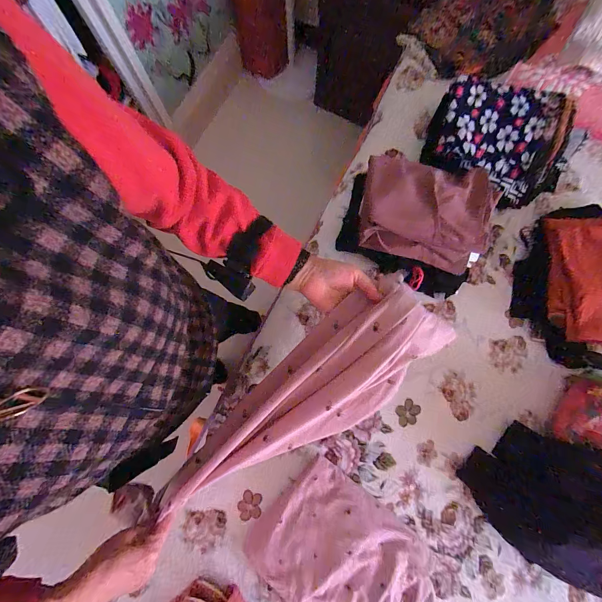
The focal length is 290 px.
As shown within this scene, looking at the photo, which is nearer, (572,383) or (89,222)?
(89,222)

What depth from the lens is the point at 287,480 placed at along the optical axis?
598 millimetres

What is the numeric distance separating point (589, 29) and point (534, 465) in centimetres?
93.6

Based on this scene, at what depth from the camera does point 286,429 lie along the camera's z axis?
37.6 cm

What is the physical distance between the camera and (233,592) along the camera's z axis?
0.547 meters

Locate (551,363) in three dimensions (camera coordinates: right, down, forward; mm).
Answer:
(580, 145, 670)

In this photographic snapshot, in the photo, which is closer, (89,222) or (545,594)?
(89,222)

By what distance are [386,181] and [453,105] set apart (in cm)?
21.9

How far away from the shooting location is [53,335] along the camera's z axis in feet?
0.561

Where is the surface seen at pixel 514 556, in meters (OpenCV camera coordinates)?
(0.435, 0.520, 0.579)

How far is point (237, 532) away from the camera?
22.88 inches

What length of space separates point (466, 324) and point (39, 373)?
77.8cm

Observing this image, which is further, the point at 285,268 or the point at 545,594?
the point at 545,594

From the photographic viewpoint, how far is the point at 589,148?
0.763 metres

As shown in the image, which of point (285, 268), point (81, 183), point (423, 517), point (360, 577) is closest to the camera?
point (81, 183)

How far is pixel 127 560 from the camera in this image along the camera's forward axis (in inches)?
12.71

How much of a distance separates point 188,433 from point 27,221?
2.385 ft

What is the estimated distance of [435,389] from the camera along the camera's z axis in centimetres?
65.8

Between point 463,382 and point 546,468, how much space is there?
0.206 m

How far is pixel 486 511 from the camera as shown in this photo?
59.5 centimetres

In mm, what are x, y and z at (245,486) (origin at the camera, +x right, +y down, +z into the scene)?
(-118, 400, 609)

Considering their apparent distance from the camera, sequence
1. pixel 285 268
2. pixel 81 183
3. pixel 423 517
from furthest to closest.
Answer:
pixel 423 517, pixel 285 268, pixel 81 183

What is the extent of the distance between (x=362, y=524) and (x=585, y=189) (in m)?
0.979
